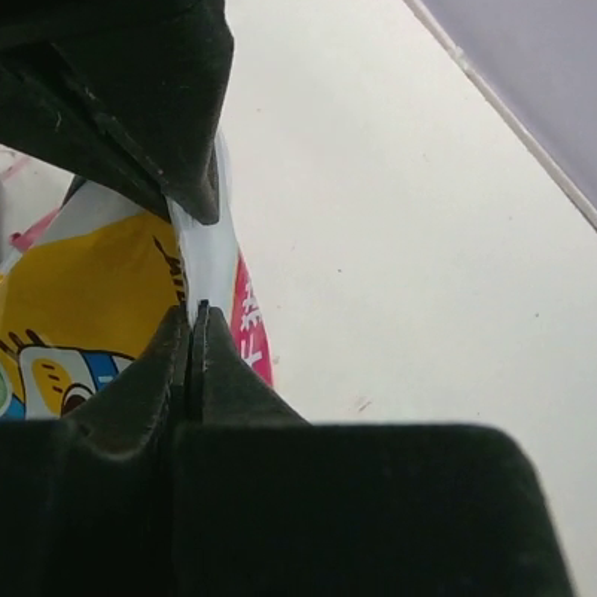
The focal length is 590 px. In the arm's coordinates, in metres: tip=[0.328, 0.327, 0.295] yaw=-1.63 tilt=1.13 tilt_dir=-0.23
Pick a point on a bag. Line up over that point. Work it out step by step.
Bag: pixel (84, 291)
Where the gripper would land: (78, 359)
Offset right in the image: about -0.023 m
Offset up in the image: about 0.014 m
Image right, in the arm's axes = (cos(yaw), sin(yaw)) = (cos(-1.63), sin(-1.63)) = (-0.059, -0.998)
Image up, in the arm's axes = (-sin(yaw), cos(yaw)) = (0.998, -0.059)
Move = offset right * image right + offset up * image up = -0.023 * (-0.059, -0.998) + 0.014 * (0.998, -0.059) = (0.015, 0.022) m
Goal = tip + move = (0.328, 0.327) + (0.015, 0.022) = (0.343, 0.349) m
Length of the move = sqrt(0.015^2 + 0.022^2) = 0.027 m
Lined up before the move (within 0.02 m)? 0.027 >= 0.02, so no
